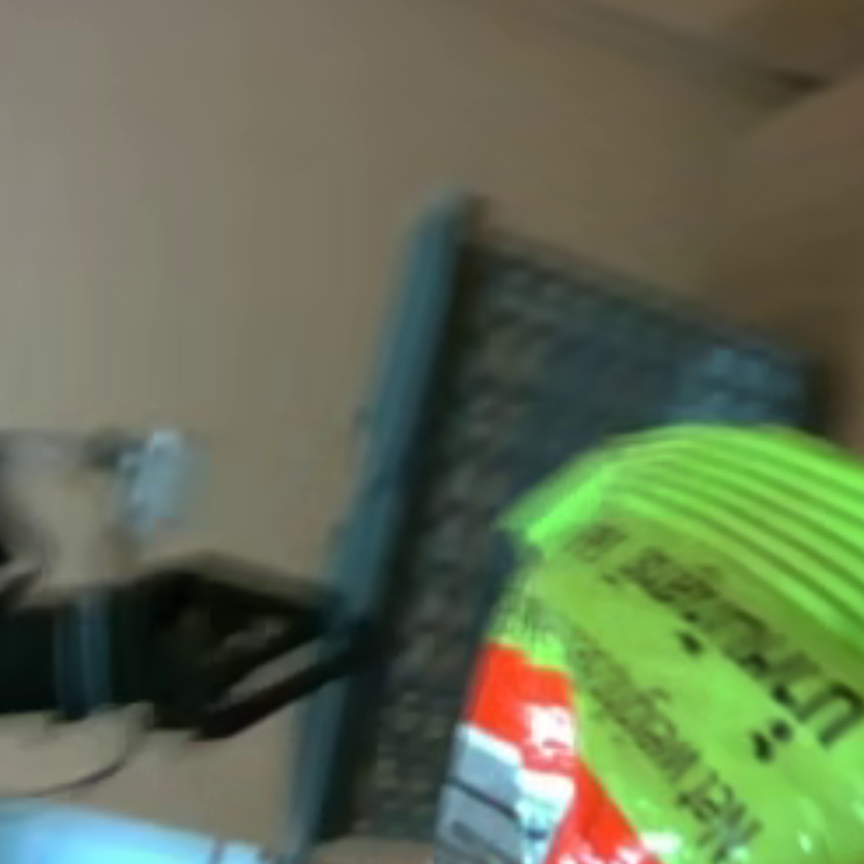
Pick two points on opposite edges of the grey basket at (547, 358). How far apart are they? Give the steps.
Real size ≈ 35.8 cm
Edge pixels: (376, 833), (631, 285)
Apparent size = √((631 - 376)² + (833 - 285)²) = 604 px
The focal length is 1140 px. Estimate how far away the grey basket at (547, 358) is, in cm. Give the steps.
Distance = focal length × real size / apparent size = 1140 × 35.8 / 604 = 67.6 cm
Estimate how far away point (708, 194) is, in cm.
92.6
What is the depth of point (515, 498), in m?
0.67
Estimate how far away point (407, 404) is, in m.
0.64
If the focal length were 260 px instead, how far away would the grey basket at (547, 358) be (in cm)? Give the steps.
Distance = focal length × real size / apparent size = 260 × 35.8 / 604 = 15.4 cm
